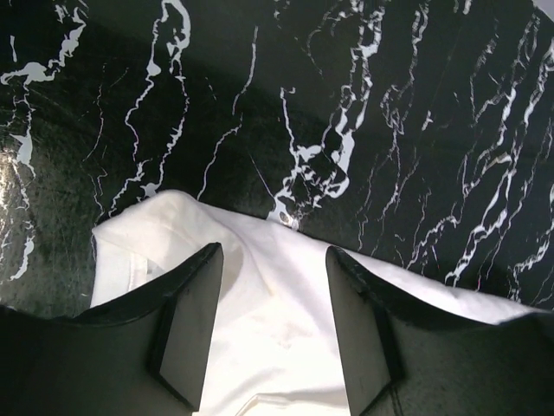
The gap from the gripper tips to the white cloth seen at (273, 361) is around 154 mm.
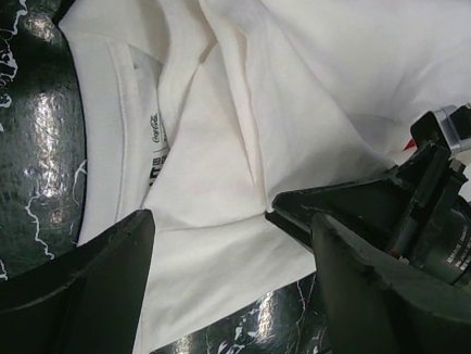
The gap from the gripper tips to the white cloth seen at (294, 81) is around 150 mm.
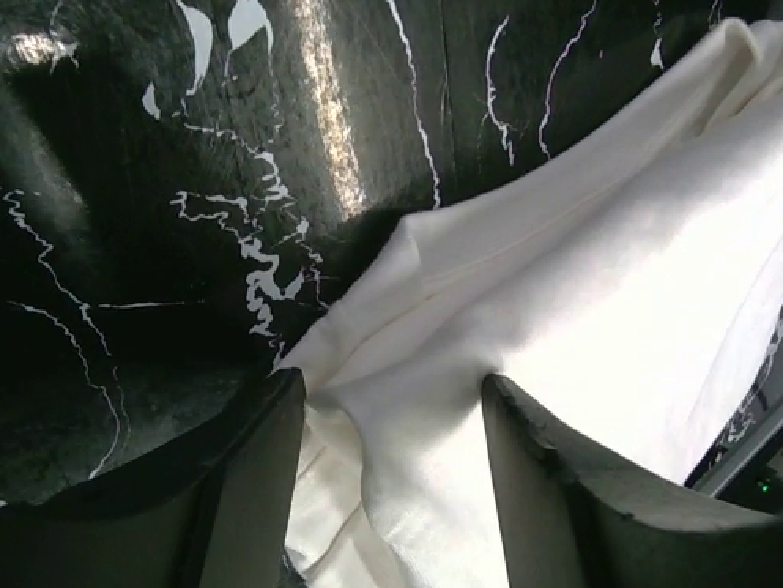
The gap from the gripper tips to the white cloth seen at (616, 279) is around 71 mm.
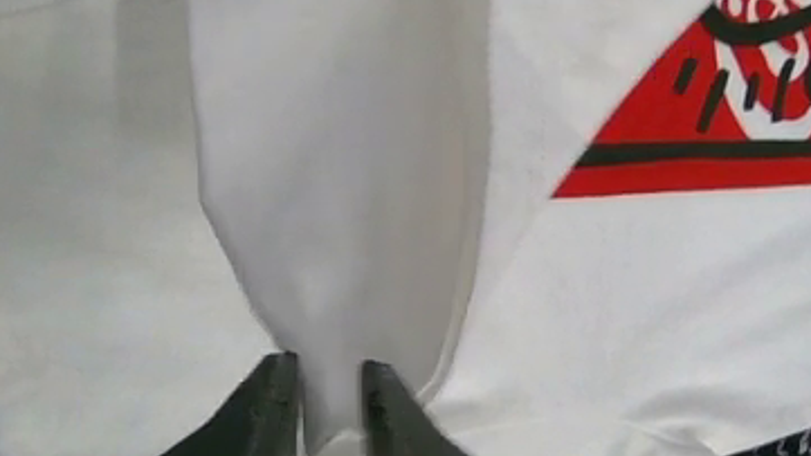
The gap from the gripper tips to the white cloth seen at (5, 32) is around 98 mm.
